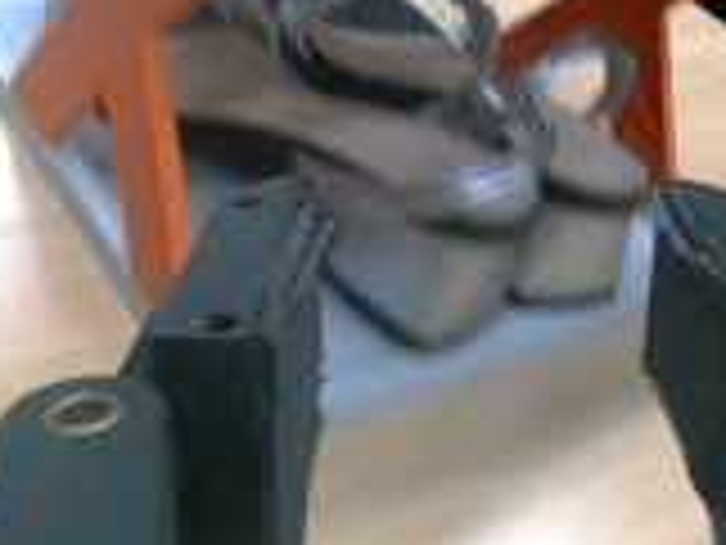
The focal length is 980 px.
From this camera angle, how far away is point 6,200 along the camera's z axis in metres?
0.335

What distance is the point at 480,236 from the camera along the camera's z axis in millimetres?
298

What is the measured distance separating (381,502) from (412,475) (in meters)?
0.015

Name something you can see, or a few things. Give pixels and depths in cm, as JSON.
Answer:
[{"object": "sandals", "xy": [417, 159], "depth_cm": 29.9}]

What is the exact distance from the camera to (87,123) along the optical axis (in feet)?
1.191

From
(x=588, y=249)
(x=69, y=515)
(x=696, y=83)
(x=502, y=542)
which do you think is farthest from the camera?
(x=696, y=83)

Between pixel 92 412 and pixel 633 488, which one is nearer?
pixel 92 412

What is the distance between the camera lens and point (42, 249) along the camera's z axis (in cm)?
32.2

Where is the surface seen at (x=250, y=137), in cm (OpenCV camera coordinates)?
(-3.7, -4.5, 33.2)

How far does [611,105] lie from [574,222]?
0.080 meters

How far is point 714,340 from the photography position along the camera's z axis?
8.9cm

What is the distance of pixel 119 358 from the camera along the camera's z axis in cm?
29.4

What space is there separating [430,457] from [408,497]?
0.019 metres

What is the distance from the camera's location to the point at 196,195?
1.154ft

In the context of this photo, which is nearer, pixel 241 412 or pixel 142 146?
pixel 241 412

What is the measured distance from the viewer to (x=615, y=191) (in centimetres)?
32.6

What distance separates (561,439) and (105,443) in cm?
26.5

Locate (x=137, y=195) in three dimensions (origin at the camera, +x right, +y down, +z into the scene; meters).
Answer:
(-0.066, -0.022, 0.292)
